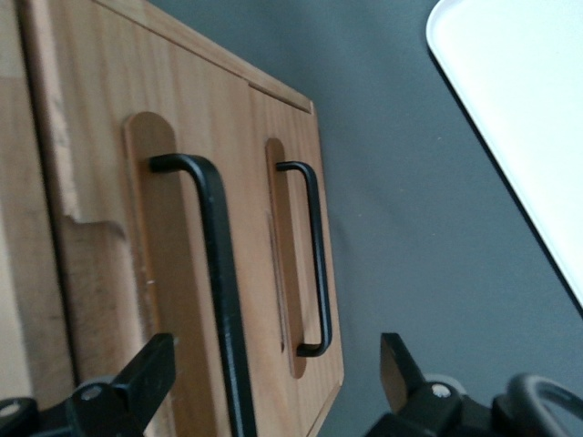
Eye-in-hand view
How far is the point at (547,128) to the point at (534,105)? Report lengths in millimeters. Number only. 25
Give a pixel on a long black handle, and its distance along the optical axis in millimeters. (219,290), 140mm
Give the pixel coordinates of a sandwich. not visible
